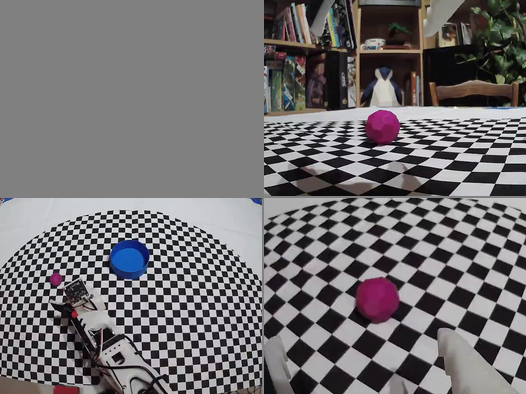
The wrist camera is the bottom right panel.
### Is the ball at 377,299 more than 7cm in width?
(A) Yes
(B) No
B

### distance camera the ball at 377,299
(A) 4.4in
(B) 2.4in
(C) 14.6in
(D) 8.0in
D

